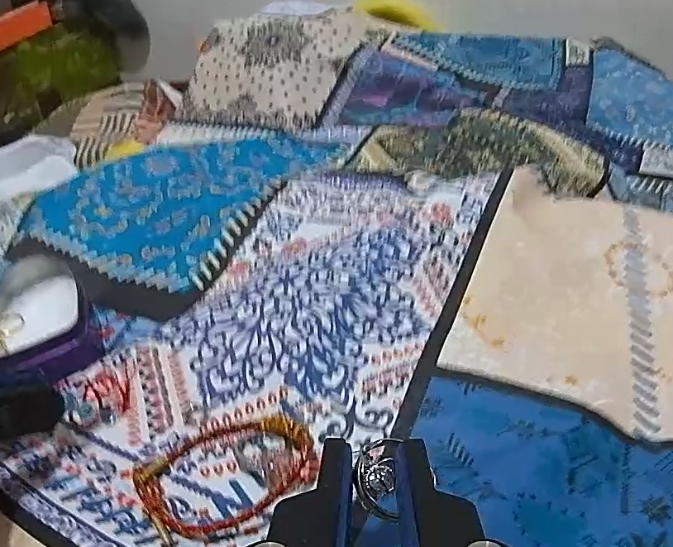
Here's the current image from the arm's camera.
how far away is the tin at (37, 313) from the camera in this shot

around 284 mm

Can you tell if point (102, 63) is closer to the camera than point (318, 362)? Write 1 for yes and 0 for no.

0

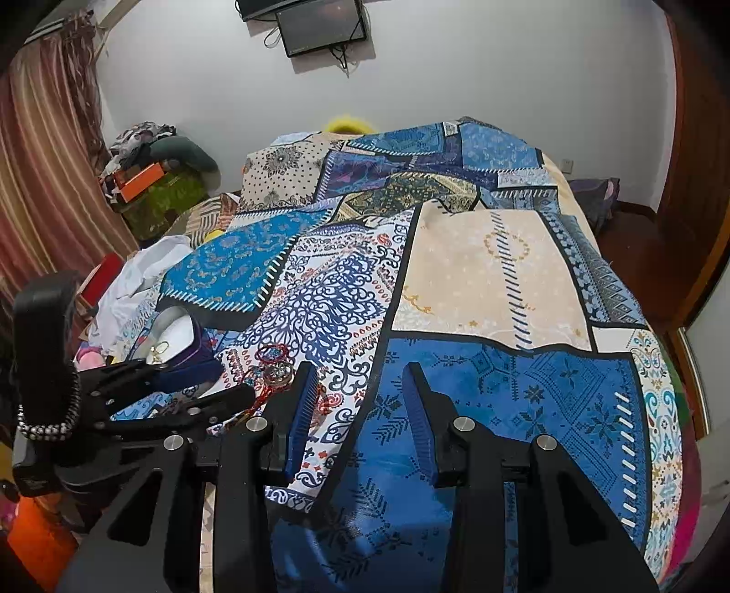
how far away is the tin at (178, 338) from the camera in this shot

around 272 mm

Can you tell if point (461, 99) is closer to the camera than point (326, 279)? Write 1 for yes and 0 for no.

0

